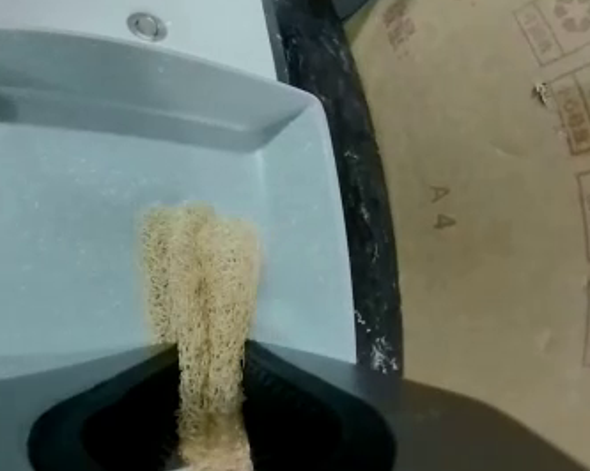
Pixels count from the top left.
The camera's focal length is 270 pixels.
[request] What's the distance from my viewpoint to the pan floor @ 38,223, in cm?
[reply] 7.6 centimeters
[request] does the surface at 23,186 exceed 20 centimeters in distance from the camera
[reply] no
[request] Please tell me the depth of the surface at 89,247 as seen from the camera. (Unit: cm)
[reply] 9.1 centimeters
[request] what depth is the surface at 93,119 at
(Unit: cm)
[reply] 9.2 centimeters
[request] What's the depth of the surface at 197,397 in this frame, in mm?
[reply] 90 millimeters
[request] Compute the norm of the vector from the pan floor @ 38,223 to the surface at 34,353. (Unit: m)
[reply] 0.056 meters
